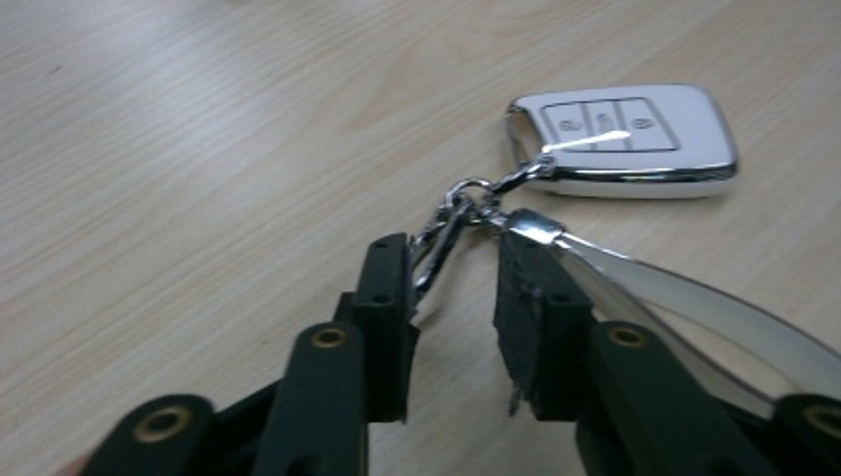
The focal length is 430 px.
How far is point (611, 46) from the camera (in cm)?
17.8
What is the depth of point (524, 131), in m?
0.137
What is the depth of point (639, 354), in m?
0.062
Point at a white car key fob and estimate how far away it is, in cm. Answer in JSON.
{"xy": [635, 141], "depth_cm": 12.9}
